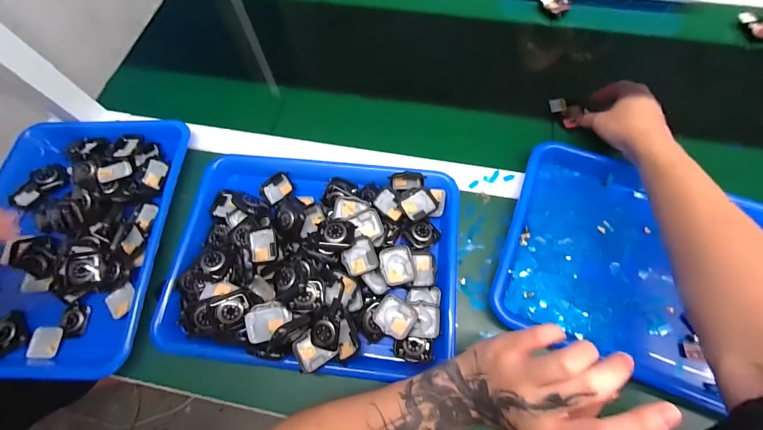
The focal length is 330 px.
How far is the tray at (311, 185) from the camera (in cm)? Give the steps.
Opposite edges: (154, 308), (456, 308)
Real span ≈ 35.9 cm
Apparent span = 456 − 154 = 302 px
Depth = focal length × real span ÷ apparent span = 330 × 35.9 ÷ 302 = 39.2 cm
